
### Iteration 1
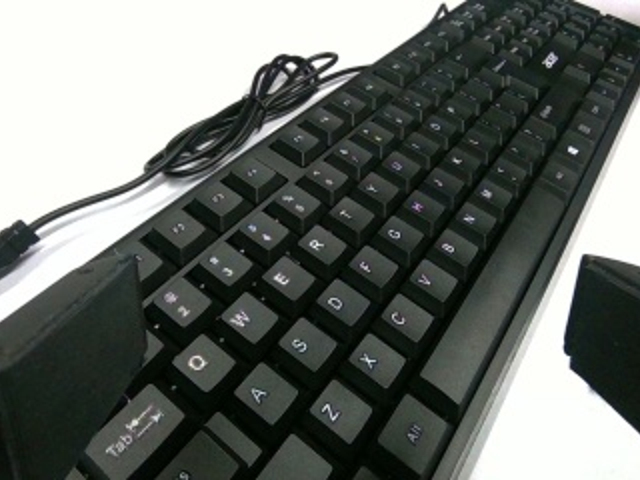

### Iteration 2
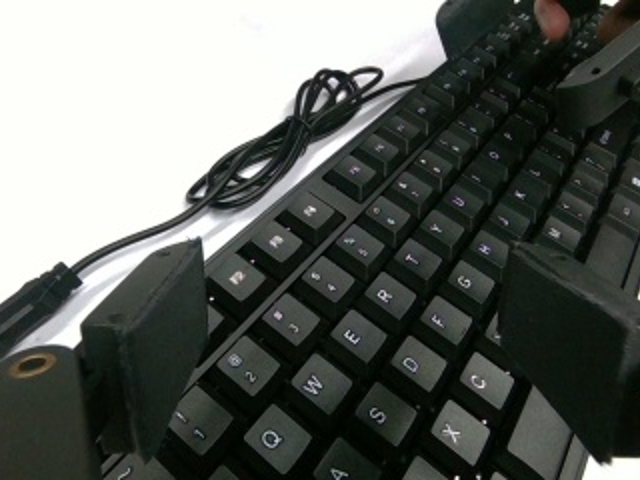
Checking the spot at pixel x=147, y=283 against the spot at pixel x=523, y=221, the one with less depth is the spot at pixel x=147, y=283.
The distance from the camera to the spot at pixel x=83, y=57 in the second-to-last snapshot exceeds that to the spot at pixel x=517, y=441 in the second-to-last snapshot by 0.11 metres.
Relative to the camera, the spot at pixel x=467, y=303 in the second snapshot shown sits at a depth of 0.15 metres.
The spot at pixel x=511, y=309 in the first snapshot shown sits 0.15 metres from the camera.
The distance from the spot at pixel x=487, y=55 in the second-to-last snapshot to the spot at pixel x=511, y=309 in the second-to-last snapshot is 0.18 metres.
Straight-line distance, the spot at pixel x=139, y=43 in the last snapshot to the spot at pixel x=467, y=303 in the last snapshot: 0.23 metres.
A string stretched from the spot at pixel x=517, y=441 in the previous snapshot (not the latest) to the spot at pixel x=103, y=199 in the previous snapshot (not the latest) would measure 0.17 metres.
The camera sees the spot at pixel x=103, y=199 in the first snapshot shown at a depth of 0.17 metres.
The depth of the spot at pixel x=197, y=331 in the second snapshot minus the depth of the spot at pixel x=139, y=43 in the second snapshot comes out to -0.16 metres.
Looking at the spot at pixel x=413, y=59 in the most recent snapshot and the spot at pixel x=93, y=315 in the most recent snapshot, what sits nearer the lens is the spot at pixel x=93, y=315 in the most recent snapshot.
